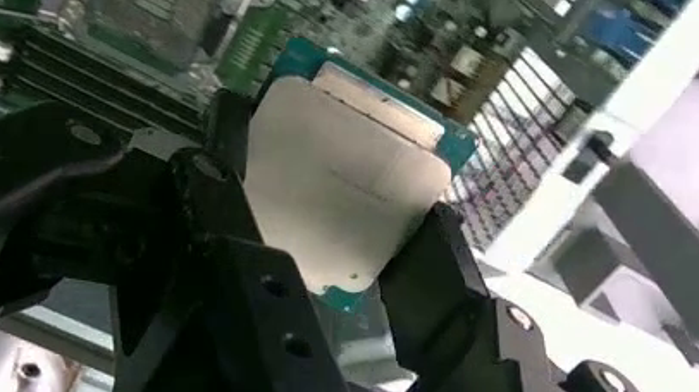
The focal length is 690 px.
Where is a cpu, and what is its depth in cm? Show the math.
Position in the image: (346, 157)
Edges: (253, 114), (414, 229)
Span in pixels = √((414 - 253)² + (229 - 114)²) = 198 px
Physical span ≈ 4.3 cm
Depth = focal length × physical span / span in pixels = 690 × 4.3 / 198 = 15.0 cm
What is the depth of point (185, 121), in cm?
38.0
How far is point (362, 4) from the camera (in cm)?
34.4
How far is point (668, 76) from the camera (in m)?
0.206
